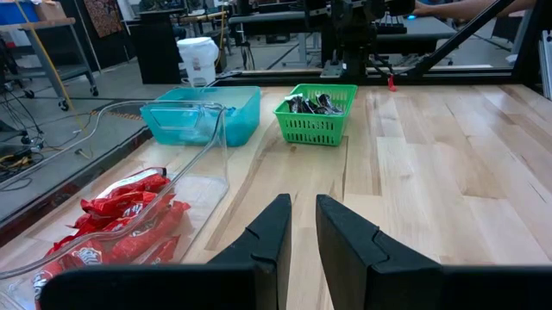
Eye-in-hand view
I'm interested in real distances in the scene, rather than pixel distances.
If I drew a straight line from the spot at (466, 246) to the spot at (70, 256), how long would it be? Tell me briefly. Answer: Best guess: 35.3 cm.
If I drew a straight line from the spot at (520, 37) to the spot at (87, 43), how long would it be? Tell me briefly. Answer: Best guess: 545.2 cm.
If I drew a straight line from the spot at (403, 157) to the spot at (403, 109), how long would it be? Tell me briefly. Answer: Best guess: 18.2 cm.
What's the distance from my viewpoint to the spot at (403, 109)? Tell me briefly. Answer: That's 53.7 cm.
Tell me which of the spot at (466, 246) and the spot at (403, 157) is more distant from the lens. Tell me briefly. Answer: The spot at (403, 157) is farther.
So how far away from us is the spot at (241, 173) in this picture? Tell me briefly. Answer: Depth: 39.3 cm.
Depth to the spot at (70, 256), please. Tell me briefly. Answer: Looks like 23.9 cm.
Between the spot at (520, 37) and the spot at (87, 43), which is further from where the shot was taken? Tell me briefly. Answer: The more distant is the spot at (87, 43).
